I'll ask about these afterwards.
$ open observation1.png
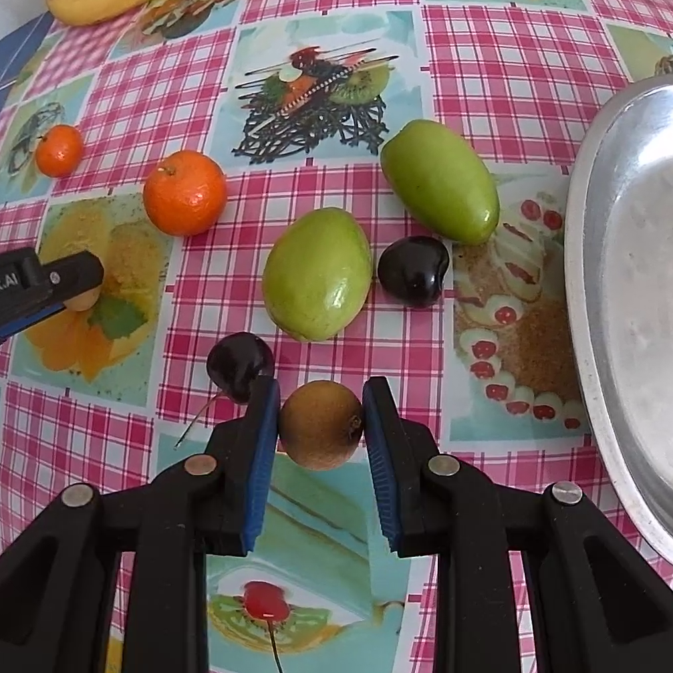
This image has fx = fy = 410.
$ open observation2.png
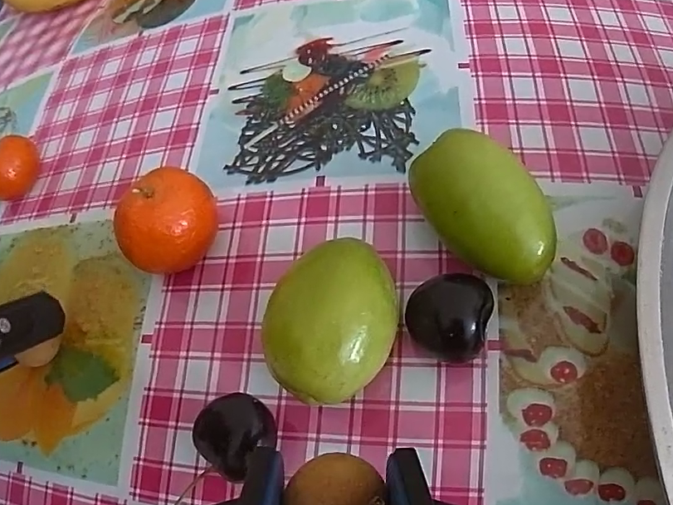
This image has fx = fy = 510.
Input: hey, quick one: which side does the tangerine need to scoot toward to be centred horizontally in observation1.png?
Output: right
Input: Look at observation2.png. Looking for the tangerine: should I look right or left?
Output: left
